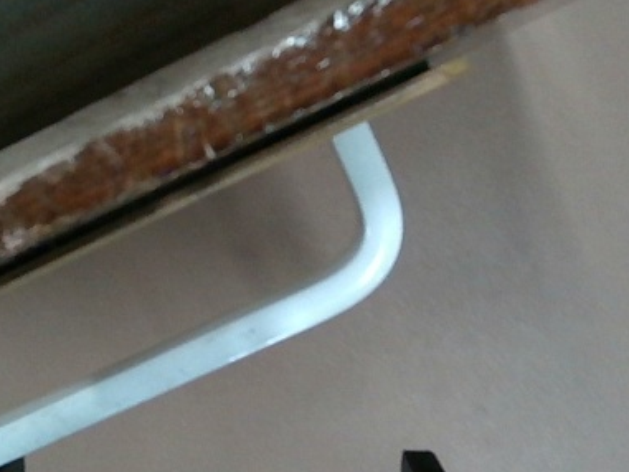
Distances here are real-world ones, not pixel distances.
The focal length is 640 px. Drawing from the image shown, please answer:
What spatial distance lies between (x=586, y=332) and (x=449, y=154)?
0.314ft

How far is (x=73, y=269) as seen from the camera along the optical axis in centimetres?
27.2

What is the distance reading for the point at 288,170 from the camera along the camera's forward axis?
27.3cm

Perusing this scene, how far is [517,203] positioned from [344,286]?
0.530 ft

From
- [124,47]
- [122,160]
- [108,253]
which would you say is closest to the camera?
[122,160]

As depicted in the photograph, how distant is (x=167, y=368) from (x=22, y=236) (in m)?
0.040

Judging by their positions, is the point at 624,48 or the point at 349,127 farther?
the point at 624,48

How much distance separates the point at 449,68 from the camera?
0.272 m

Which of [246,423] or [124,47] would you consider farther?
[246,423]

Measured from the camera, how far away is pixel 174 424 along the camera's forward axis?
10.96 inches

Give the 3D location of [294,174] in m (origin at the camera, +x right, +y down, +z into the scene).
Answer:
(-0.009, -0.026, 0.273)

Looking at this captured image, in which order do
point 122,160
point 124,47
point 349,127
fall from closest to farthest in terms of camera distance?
point 122,160, point 349,127, point 124,47

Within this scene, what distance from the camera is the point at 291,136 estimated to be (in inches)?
4.73

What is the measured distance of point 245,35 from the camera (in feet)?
0.379

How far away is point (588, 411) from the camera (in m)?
0.284

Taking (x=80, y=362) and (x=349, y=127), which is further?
(x=80, y=362)

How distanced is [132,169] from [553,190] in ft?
0.692

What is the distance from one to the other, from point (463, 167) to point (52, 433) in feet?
0.654

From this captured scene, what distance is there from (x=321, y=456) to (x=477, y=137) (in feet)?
0.500

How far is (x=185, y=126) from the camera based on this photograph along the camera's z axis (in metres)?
0.111

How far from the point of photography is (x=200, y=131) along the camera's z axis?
0.111 m

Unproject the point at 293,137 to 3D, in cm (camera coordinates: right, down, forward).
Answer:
(-0.4, -1.8, 12.1)

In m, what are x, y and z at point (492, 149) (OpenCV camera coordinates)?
(0.073, -0.036, 0.275)
